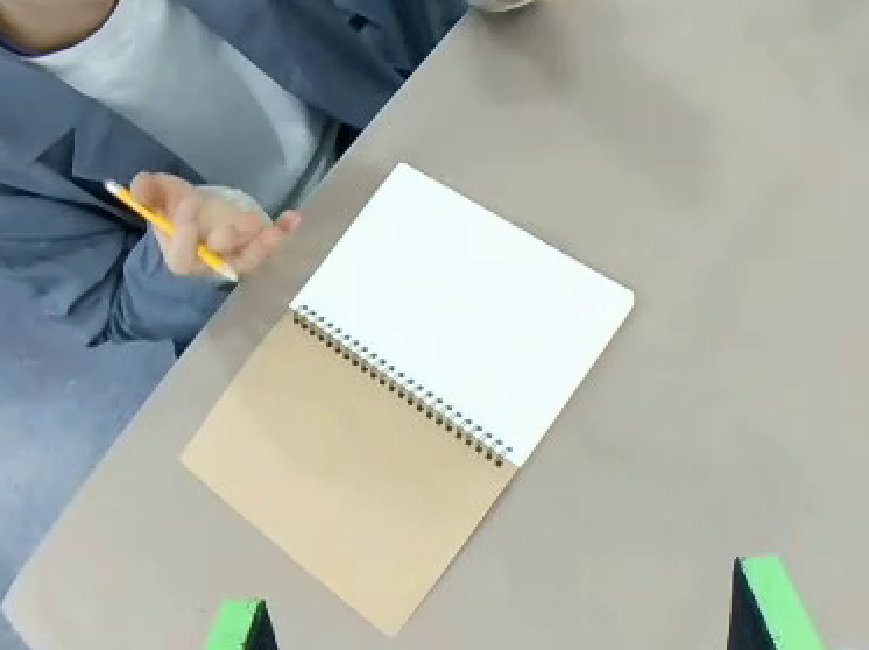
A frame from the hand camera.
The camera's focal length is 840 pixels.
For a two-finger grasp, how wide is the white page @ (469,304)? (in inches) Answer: 5.1in
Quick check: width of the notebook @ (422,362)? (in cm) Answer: 28.0cm
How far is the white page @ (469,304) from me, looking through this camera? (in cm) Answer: 59.0cm
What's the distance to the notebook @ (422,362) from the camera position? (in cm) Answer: 58.4cm
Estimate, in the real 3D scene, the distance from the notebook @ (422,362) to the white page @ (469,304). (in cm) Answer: 5.2cm
